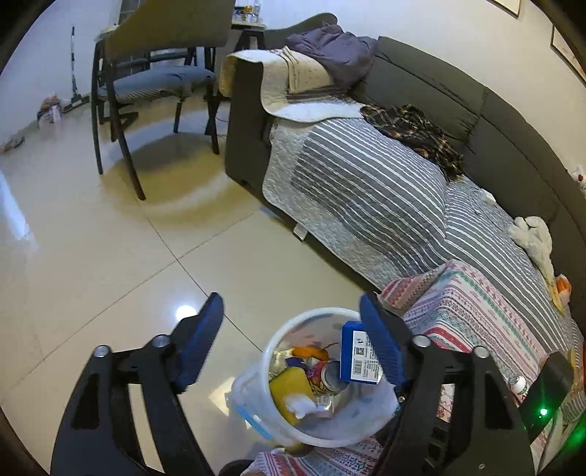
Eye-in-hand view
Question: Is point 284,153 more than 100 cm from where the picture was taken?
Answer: No

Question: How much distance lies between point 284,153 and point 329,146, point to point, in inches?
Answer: 5.7 in

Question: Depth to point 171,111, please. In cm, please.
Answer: 128.8 cm

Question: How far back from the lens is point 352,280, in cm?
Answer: 71.3 cm

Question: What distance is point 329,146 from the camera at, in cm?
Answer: 53.6 cm

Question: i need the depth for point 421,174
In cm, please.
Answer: 49.2 cm

